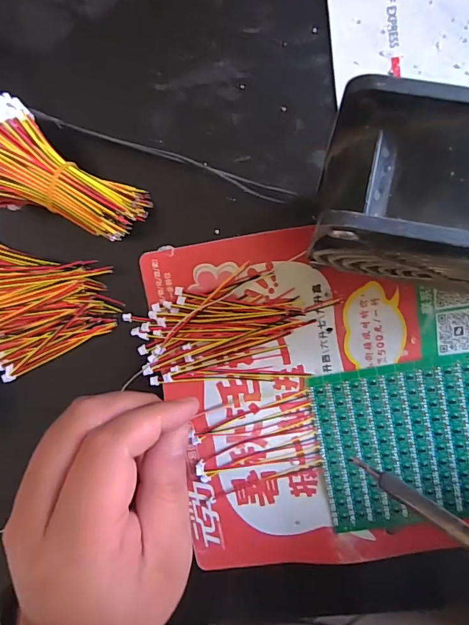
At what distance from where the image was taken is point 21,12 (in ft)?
0.765

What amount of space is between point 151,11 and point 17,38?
7.7 centimetres

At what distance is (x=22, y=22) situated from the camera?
0.767ft

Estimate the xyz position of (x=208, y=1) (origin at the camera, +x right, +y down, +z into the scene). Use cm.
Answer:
(-1.3, -16.3, 21.9)

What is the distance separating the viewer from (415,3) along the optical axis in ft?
0.666

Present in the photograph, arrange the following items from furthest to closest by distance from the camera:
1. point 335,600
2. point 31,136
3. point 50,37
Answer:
point 335,600, point 50,37, point 31,136

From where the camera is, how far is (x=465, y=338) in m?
0.218

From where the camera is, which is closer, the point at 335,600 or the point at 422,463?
the point at 422,463

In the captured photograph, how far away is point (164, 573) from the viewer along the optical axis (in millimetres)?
177

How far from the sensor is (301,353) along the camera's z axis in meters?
0.231

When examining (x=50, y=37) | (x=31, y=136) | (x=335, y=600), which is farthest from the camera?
(x=335, y=600)

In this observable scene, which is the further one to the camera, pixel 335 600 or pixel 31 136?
pixel 335 600

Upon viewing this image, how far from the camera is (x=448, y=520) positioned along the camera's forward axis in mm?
161

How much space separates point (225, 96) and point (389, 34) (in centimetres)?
9.0

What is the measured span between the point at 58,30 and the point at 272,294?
184 millimetres

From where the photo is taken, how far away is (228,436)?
23.7 centimetres

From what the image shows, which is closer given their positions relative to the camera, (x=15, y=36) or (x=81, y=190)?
(x=81, y=190)

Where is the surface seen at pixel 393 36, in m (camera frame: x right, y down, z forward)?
(0.082, -0.141, 0.207)

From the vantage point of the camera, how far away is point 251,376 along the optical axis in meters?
0.237

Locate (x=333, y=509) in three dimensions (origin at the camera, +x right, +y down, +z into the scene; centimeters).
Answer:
(5.9, 11.7, 23.5)

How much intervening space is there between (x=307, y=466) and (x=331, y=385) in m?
0.051

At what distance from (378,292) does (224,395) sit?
0.105 metres

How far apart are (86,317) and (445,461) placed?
0.724ft
